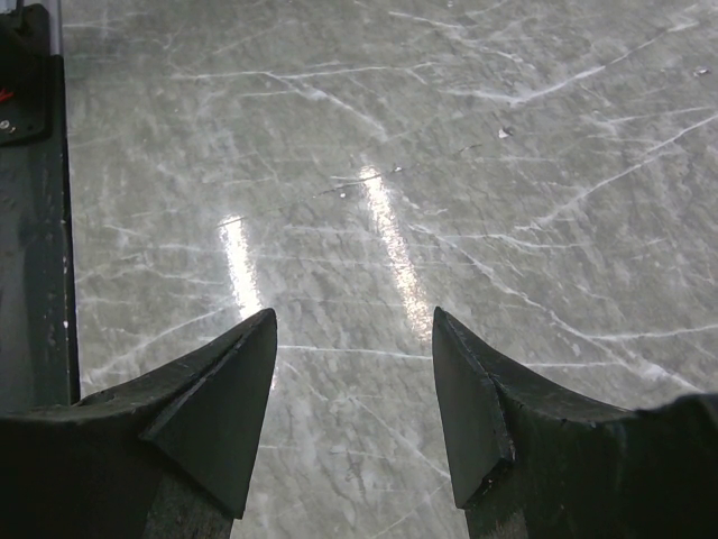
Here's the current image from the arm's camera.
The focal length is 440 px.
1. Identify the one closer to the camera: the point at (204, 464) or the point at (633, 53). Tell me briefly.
The point at (204, 464).
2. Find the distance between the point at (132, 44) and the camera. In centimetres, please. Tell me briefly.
49.7 cm from the camera.
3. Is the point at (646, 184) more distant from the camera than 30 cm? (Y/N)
Y.
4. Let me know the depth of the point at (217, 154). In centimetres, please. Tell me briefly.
Depth: 43.0 cm.
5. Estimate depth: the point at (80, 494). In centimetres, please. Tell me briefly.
5.5 cm.
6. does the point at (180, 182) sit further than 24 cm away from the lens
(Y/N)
Y.
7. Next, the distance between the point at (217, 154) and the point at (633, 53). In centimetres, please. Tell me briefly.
About 41.9 cm apart.
